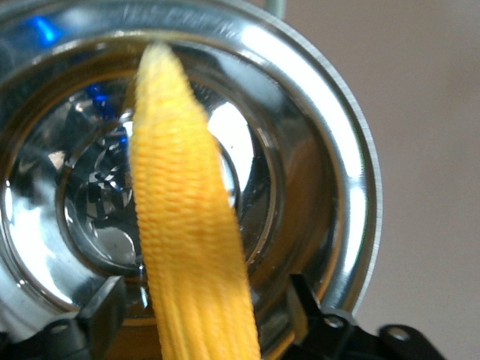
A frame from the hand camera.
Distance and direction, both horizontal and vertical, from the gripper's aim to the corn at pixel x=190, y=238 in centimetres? 0.8 centimetres left, 2.6 centimetres up
